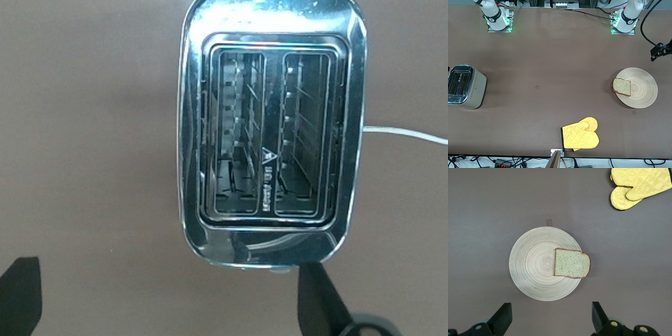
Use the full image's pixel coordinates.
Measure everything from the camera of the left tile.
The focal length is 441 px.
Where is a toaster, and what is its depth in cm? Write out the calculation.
Position in the image: (273, 122)
Edge pixels: (178, 123), (363, 123)
Apparent size = 363 − 178 = 185 px
True size ≈ 15.4 cm
Depth = focal length × true size / apparent size = 441 × 15.4 / 185 = 36.7 cm
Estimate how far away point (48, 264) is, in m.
0.592
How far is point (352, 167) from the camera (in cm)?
37.2
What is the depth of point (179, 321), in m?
0.604
